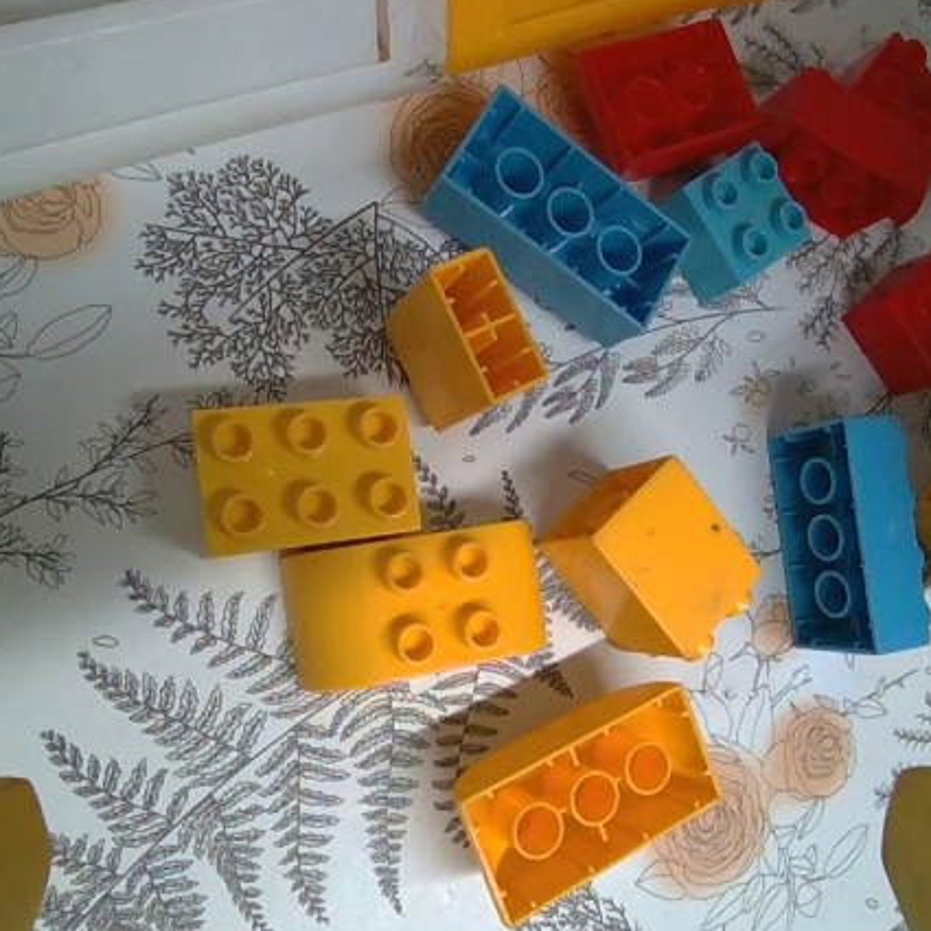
If the arm carries something sideways from the six-stud orange brick @ column 303, row 472 to the red square brick @ column 667, row 95, which direction does it move across the picture, right or left? Answer in JSON.
Answer:
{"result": "right"}
Which way does the four-stud orange brick @ column 408, row 603 slide in the picture if it's pulled toward the red square brick @ column 667, row 95, right or left? Answer in JSON.
Answer:
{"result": "right"}
If the picture loses rows of pixels from its bottom, does the six-stud orange brick @ column 303, row 472 outlast the red square brick @ column 667, row 95? Answer in JSON.
Answer:
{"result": "no"}
For an observer opposite the camera and looking at it, does the four-stud orange brick @ column 408, row 603 appear to the left of the long blue brick @ column 566, row 213? Answer in JSON.
Answer:
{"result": "no"}
